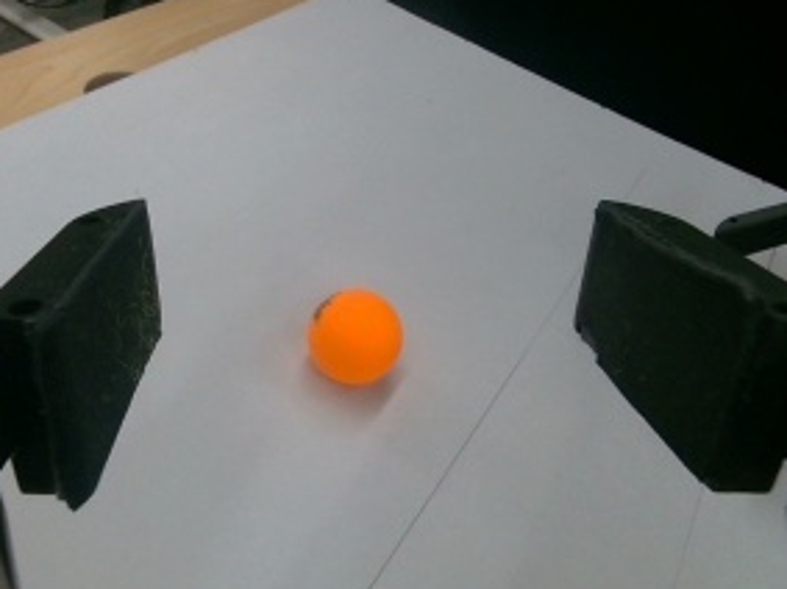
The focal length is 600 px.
<question>Is the ball @ [354, 337] small enough across to fit a 3 inches opening?</question>
<answer>Yes</answer>
<question>What's the range from the camera to the ball @ [354, 337]?</question>
<answer>About 9.4 inches</answer>
